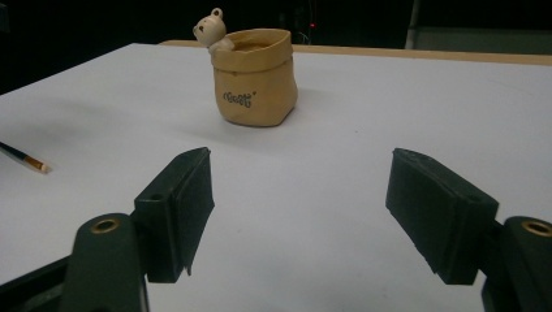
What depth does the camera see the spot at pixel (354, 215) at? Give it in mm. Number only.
182
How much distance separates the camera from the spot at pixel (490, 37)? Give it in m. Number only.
1.292
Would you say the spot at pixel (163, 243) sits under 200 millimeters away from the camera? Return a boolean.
true
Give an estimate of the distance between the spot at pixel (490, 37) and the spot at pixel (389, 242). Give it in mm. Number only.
1576
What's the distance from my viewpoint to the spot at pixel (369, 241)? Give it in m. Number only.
0.166
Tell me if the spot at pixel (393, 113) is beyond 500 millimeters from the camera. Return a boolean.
false
